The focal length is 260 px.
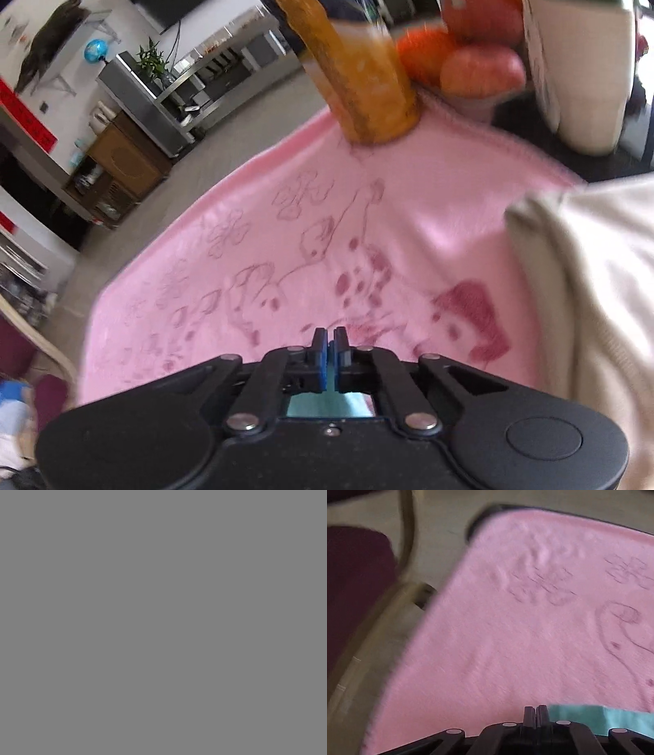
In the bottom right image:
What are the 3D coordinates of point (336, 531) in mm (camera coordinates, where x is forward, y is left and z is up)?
(278, 203, 121)

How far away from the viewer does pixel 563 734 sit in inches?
3.85

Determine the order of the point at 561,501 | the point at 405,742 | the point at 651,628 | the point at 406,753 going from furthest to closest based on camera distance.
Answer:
the point at 561,501 → the point at 651,628 → the point at 405,742 → the point at 406,753

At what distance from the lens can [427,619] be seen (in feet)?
0.758

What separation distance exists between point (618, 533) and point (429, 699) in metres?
0.327

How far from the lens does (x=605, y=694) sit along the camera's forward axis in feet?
0.569

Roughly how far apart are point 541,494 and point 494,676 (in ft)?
4.859

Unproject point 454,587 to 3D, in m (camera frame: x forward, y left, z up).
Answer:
(0.257, 0.036, 0.036)

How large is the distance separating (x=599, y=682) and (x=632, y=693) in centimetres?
2.8

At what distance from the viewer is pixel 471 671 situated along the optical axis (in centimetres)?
19.3

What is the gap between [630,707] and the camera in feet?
0.538

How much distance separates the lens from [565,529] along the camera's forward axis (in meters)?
0.330

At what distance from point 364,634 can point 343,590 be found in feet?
0.145

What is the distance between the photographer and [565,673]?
0.188 meters

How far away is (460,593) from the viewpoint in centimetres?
25.1

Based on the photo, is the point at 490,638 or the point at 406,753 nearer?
the point at 406,753

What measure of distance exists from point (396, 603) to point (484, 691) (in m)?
0.128

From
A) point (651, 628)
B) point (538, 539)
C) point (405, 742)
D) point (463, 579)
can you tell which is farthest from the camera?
point (538, 539)

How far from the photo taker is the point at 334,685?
0.172 m

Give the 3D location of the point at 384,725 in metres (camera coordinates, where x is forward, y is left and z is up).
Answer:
(0.166, 0.079, -0.071)

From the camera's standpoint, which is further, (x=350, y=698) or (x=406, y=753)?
(x=350, y=698)

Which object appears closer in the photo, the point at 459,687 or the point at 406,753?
the point at 406,753

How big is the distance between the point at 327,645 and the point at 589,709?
0.205 metres
